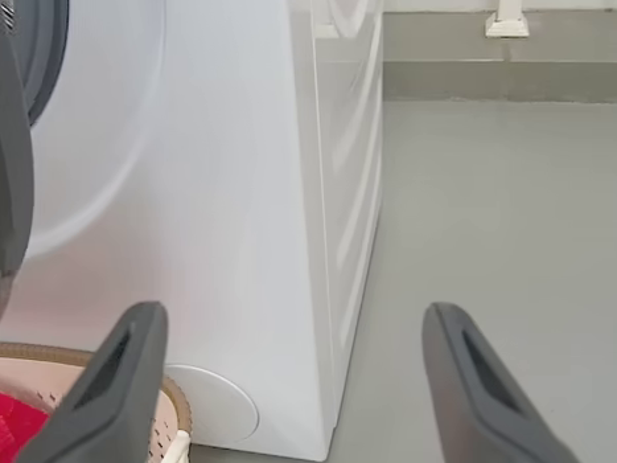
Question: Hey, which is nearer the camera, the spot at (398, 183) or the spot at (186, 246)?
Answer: the spot at (186, 246)

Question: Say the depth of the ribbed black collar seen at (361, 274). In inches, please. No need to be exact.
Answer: The camera can't see the ribbed black collar from here.

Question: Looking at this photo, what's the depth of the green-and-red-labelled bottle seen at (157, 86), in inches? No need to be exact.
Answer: I don't see the green-and-red-labelled bottle anywhere in the frame.

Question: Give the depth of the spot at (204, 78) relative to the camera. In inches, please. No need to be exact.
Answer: 14 inches

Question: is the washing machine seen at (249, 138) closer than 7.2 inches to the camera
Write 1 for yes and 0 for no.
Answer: 0

